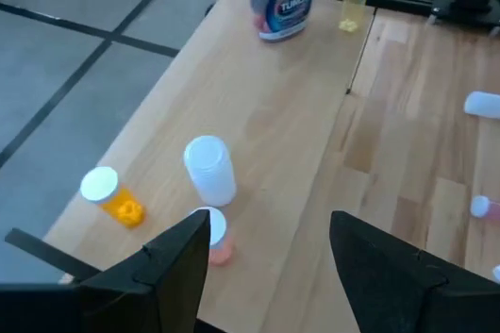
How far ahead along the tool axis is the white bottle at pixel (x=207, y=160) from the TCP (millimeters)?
105 mm.

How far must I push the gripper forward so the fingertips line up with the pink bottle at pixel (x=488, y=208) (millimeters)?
243 mm.

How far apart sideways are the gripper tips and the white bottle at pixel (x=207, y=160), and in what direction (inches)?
Left 1.5 in.

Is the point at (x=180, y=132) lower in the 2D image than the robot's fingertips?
No.

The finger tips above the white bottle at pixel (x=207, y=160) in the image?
No.

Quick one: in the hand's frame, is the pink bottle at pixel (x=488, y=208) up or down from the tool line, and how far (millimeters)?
Down 116 mm.

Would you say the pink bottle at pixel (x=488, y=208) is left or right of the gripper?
Right.

